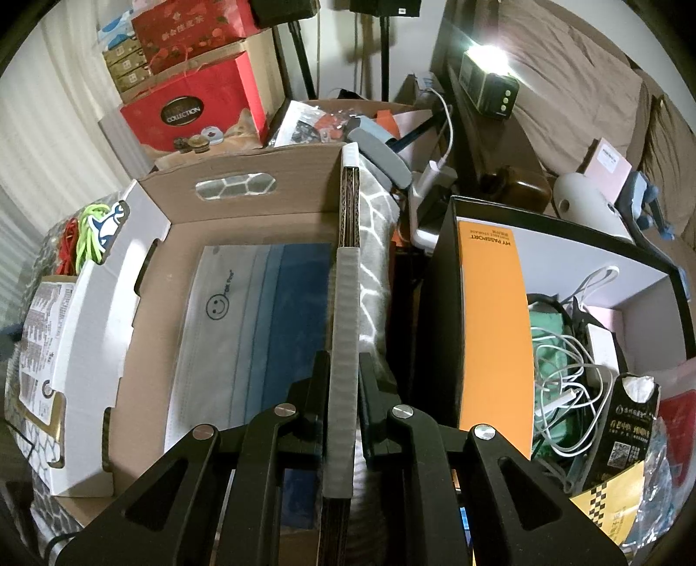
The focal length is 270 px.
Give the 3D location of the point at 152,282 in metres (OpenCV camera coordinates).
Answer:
(-0.153, -0.005, 0.177)

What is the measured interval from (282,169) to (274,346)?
0.114 meters

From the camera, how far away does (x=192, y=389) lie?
139 mm

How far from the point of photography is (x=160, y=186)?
0.548ft

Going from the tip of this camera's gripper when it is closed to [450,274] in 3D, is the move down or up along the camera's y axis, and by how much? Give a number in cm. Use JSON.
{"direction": "up", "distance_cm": 4.4}

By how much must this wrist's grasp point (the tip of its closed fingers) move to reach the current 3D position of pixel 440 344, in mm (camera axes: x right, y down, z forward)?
(52, -7, 5)

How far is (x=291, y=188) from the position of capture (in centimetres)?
17.5

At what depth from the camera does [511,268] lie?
12.4cm

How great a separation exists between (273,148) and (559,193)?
59.3 centimetres

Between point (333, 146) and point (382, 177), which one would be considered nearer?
point (333, 146)

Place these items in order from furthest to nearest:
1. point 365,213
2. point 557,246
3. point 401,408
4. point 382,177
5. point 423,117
point 423,117 > point 382,177 > point 365,213 > point 557,246 > point 401,408

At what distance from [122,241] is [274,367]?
0.151 metres

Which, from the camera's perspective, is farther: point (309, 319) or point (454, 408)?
point (309, 319)

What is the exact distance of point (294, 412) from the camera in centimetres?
7.6

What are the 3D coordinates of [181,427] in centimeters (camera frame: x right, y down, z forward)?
(-9.9, 8.5, 12.7)

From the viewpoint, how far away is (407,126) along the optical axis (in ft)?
1.703

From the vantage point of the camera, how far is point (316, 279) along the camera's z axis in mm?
167

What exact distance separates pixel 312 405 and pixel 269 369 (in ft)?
0.229

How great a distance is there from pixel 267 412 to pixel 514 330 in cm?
11.1

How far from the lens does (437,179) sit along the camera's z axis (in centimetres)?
39.9

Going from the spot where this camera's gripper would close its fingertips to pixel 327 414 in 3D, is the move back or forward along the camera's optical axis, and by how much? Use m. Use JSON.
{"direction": "back", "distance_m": 0.051}

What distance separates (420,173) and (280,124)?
12.51 inches

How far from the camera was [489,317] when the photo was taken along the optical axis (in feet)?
0.354

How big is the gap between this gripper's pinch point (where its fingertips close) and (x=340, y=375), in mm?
47

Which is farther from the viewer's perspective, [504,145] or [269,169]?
[504,145]

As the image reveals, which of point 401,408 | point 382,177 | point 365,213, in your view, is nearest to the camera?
point 401,408

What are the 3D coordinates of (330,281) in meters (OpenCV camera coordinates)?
(-0.007, -0.005, 0.165)
